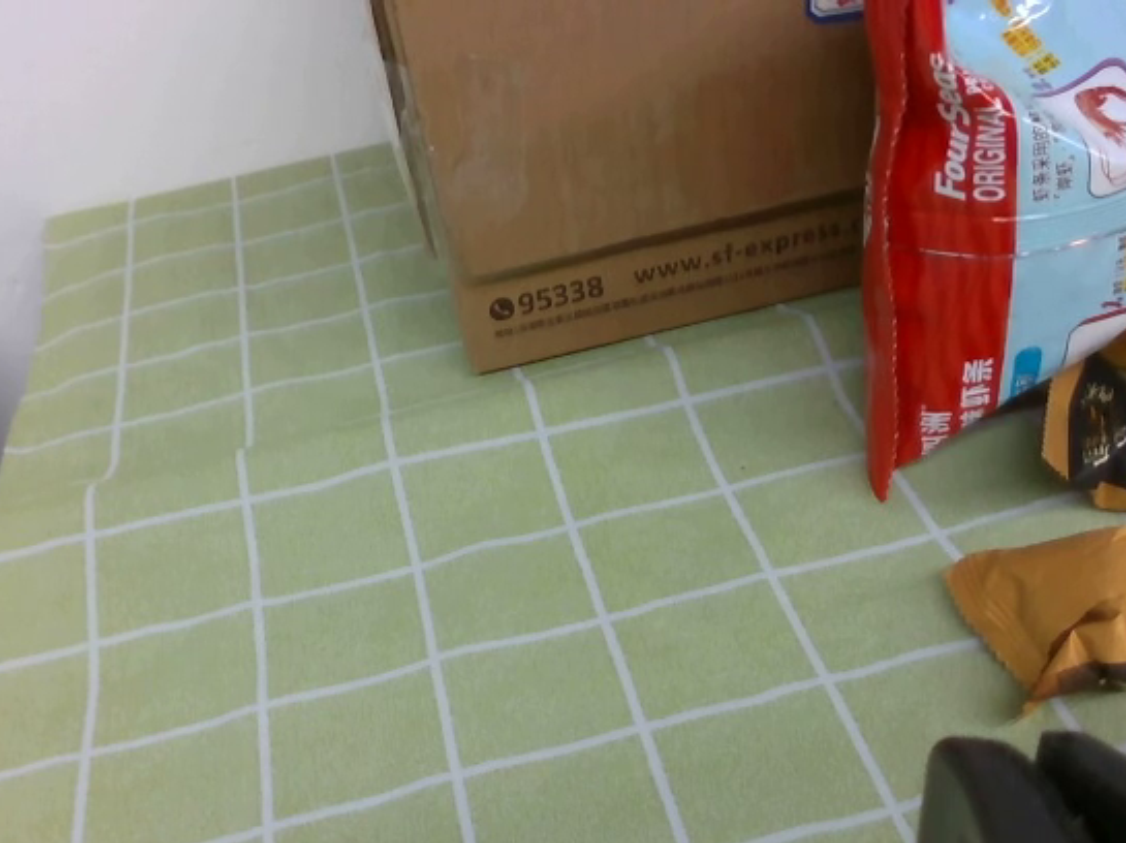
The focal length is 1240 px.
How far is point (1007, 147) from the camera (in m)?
0.30
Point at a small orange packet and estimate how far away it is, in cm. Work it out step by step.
Location: (1081, 604)
Edge pixels: (1063, 537), (1083, 689)
Size in the image = sqrt((1083 - 1063)**2 + (689 - 537)**2) = 153 px
Physical size ~ 3.7 cm
Depth = focal length * physical size / size in the image = 1240 * 3.7 / 153 = 30.0 cm
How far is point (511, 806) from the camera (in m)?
0.30
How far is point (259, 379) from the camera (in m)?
0.46
